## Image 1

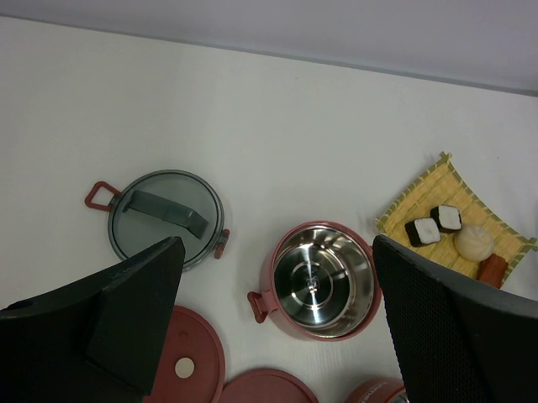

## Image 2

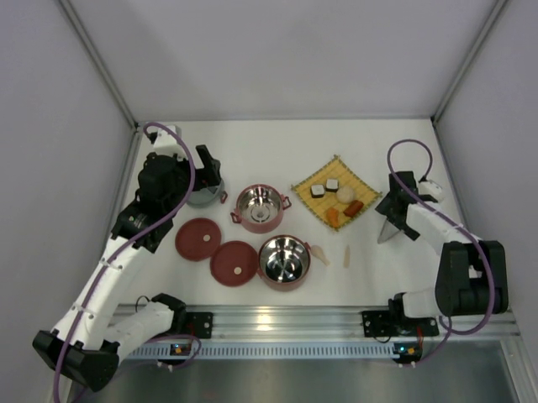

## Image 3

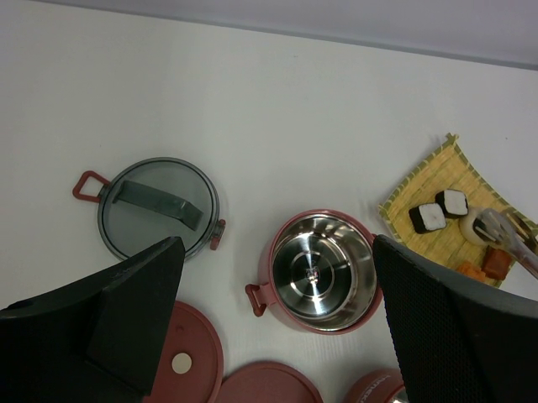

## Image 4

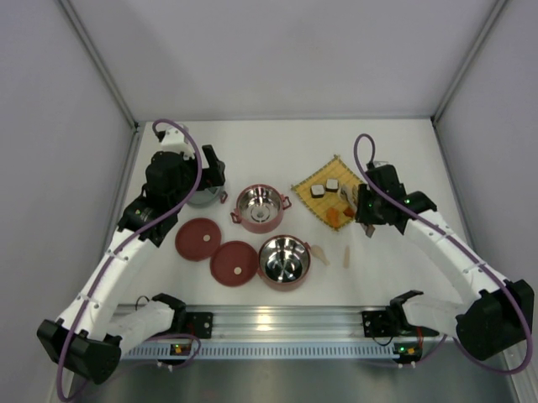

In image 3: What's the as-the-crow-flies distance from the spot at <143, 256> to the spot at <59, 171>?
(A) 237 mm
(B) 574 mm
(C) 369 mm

C

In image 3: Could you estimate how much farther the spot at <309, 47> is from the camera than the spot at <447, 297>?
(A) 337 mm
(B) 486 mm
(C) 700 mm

B

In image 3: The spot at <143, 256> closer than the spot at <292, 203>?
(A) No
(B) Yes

B

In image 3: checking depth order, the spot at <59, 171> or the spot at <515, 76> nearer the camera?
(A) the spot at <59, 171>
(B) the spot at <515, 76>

A

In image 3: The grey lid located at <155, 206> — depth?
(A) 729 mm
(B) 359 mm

B

